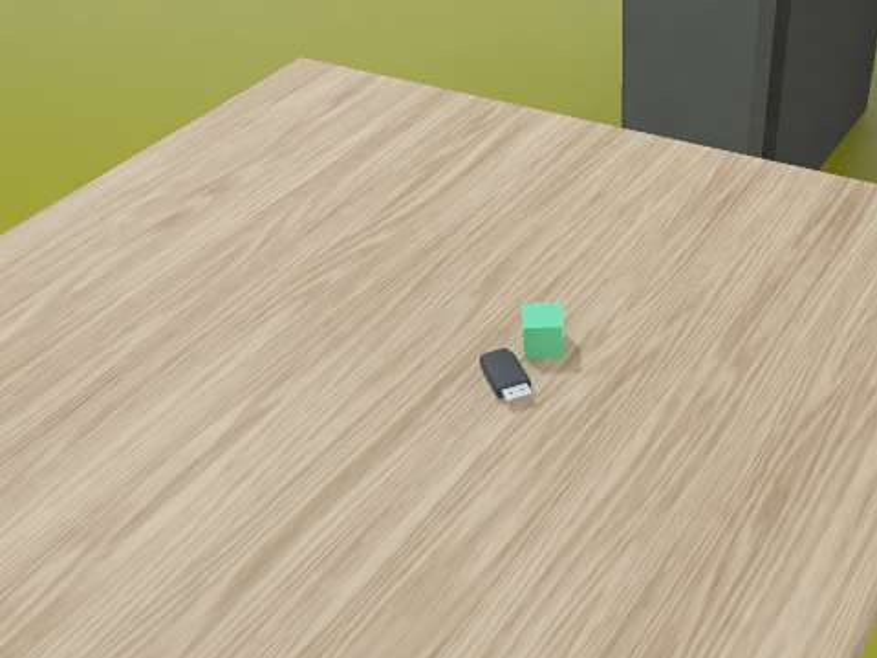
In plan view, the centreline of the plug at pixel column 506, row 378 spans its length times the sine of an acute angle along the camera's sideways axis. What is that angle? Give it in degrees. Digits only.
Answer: 13
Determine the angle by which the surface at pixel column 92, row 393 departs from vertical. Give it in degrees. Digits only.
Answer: 90
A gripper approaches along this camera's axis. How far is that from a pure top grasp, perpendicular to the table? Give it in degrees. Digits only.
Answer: 52
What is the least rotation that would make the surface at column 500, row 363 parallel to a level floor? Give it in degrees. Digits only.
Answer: 1
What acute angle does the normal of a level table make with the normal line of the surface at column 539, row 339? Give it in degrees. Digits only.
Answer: 90
